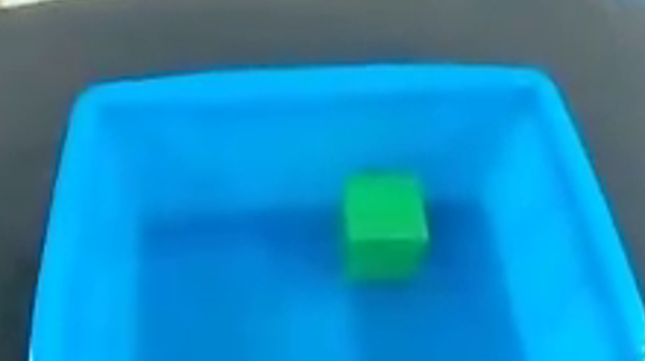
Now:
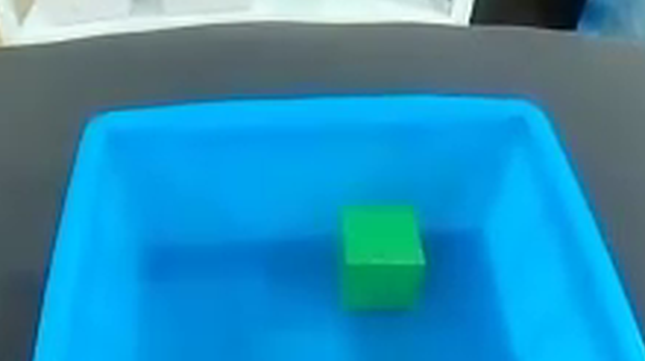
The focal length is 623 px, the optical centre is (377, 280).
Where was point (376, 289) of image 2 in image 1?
[378, 264]
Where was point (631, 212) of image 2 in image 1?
[640, 182]
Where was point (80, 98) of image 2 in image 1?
[73, 66]
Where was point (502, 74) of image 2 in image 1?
[511, 41]
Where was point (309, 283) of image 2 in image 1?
[309, 257]
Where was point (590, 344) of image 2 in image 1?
[598, 333]
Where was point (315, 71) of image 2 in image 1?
[315, 31]
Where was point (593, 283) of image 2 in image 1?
[603, 271]
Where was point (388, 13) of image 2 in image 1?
out of view
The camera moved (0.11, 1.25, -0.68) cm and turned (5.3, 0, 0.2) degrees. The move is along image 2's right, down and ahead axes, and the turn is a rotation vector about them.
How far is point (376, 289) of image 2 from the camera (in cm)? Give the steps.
In image 1: (378, 264)
Lens distortion: small
Without the rotation = (378, 264) rotated by (-5.3, 0, -0.2) degrees = (378, 322)
Shift in y = 322 − 289 = 33 px
Pixels from centre = 322 − 280 = 42 px
Depth = (focal length × move down − pixels from centre × move ahead) ÷ shift = (623 × 1.25 − 42 × (-0.68)) ÷ 33 = (778.75 − (-28.56)) ÷ 33 = 807.31 ÷ 33 = 24.5 cm
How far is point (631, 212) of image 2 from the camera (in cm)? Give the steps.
In image 1: (640, 182)
Lens distortion: too large to triangulate
Estimated depth ≈ 30.0 cm
